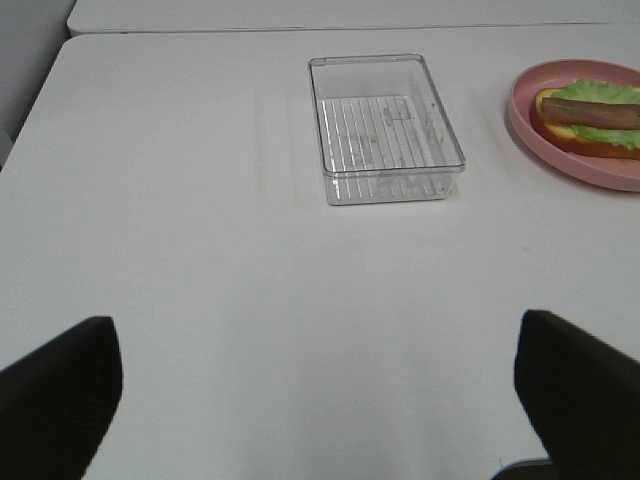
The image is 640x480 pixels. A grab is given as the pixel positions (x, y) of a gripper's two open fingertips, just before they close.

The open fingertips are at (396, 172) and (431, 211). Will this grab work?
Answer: Yes

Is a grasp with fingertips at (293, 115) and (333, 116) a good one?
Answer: Yes

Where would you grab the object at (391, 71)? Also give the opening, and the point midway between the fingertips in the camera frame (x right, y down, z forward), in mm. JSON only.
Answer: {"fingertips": [[297, 166], [342, 158]], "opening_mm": 48, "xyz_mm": [2, -56, 505]}

